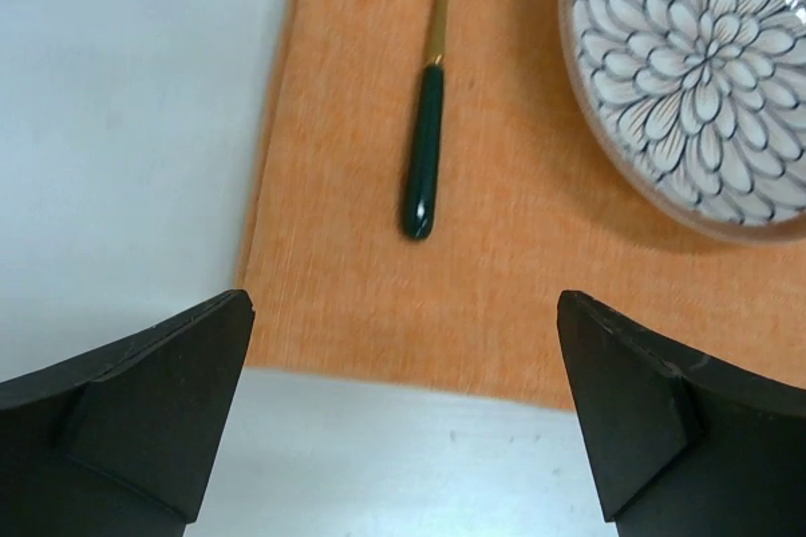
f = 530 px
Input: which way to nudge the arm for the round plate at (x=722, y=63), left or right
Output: right
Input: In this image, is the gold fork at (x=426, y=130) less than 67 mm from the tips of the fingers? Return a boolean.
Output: false
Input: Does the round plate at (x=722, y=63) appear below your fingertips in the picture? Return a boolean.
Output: false
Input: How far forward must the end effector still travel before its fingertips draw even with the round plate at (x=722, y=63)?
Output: 17.1 cm
